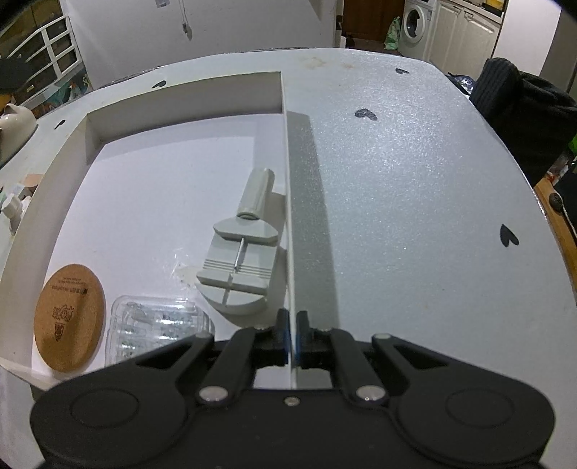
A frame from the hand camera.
Say the depth of pixel (488, 308).
A. 46 cm
B. 17 cm
C. 28 cm
D. 77 cm
Answer: B. 17 cm
Depth estimate for pixel (349, 224), please.
A. 21 cm
B. 35 cm
Answer: A. 21 cm
Let me know the depth of pixel (96, 334).
A. 16 cm
B. 34 cm
C. 160 cm
D. 74 cm
Answer: A. 16 cm
Roughly how far is pixel (349, 224) from pixel (96, 334) in the actual scene?
A. 22 cm
B. 37 cm
C. 64 cm
Answer: A. 22 cm
Range to pixel (353, 77)?
A. 81 cm
B. 34 cm
C. 125 cm
D. 52 cm
Answer: B. 34 cm
How far apart are pixel (469, 73) and pixel (488, 308) in real space, point to point?
A. 326 cm
B. 200 cm
C. 531 cm
Answer: B. 200 cm
I'd like to know the distance between pixel (394, 366) and pixel (495, 130).
A. 24 cm
B. 93 cm
C. 184 cm
D. 47 cm
Answer: D. 47 cm
